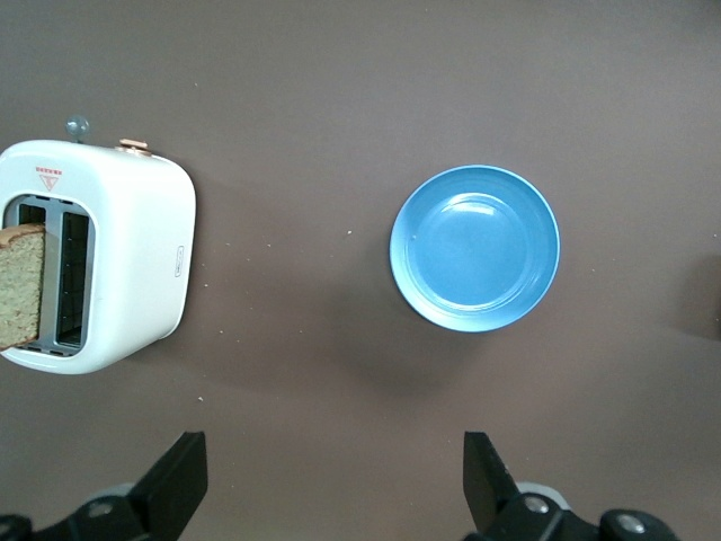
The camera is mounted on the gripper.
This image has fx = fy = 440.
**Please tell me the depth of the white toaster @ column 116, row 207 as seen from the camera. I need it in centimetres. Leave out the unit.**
39.6

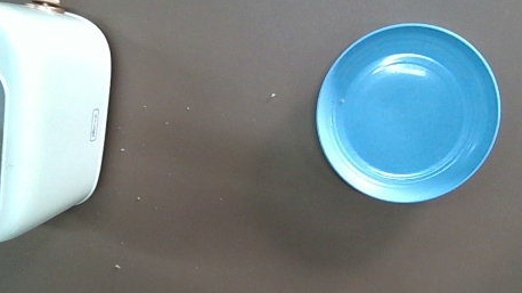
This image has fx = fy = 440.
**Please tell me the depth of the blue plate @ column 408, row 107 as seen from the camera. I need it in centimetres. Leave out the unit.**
50.1

